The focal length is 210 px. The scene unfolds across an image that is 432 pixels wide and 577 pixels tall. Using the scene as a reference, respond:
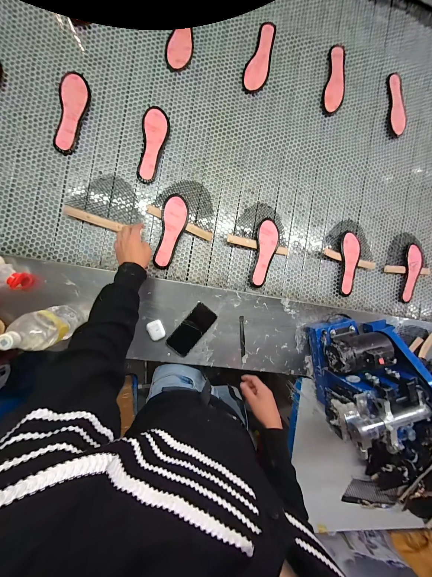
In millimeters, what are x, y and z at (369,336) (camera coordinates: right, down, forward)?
(444, 138, 597)

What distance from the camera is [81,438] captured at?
178mm

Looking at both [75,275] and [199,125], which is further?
[199,125]

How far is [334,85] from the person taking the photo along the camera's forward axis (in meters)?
0.718

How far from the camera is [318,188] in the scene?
28.85 inches

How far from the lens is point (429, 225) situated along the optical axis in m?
0.819

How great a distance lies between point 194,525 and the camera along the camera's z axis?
15.5 cm

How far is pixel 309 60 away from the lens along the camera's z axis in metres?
0.727

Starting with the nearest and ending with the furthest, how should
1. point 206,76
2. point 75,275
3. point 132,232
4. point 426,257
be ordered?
point 132,232 → point 75,275 → point 206,76 → point 426,257

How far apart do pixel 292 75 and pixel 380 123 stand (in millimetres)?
376

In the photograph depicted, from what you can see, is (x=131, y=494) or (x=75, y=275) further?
(x=75, y=275)

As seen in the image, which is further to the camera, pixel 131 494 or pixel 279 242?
pixel 279 242

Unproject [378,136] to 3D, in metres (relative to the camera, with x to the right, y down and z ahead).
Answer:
(0.610, -0.570, 0.776)

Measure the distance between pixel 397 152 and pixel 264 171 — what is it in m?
0.548

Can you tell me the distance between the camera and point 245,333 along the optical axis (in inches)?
26.40

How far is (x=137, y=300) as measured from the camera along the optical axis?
0.464 meters

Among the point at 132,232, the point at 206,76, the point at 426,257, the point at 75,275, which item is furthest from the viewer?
the point at 426,257

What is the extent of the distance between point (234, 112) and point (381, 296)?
2.737 ft

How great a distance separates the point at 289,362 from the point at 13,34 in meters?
1.276

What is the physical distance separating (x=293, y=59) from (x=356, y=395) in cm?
108.2

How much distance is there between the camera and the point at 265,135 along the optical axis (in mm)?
695

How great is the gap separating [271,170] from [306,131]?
0.193 m

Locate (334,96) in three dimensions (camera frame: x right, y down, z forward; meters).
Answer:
(0.416, -0.673, 0.725)
